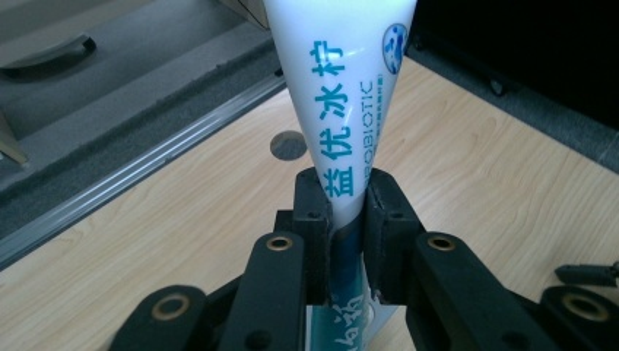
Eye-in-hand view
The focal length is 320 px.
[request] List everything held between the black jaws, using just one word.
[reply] Tube
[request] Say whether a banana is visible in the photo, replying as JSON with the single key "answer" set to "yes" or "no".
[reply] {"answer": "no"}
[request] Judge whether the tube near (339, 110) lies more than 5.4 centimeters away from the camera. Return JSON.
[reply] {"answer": true}
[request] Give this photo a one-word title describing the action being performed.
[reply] Grasping
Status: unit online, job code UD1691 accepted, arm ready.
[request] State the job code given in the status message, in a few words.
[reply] Job code UD1691
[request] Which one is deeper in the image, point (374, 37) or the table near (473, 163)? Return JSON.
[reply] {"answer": "table near (473, 163)"}
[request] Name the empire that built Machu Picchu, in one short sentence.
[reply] The Inca Empire built Machu Picchu.
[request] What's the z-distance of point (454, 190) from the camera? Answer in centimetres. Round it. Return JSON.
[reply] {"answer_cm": 37}
